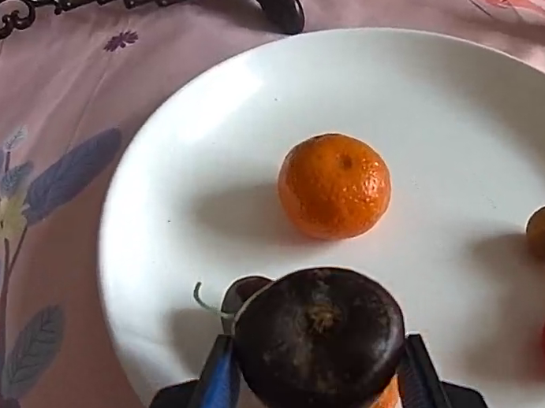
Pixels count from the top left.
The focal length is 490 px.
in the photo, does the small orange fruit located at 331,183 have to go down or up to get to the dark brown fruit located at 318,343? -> Down.
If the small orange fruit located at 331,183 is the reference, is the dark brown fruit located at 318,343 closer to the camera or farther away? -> Closer.
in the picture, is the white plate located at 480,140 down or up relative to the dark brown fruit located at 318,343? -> Up.
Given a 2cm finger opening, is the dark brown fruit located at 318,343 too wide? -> Yes.
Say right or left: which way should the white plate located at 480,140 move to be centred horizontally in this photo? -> Left.
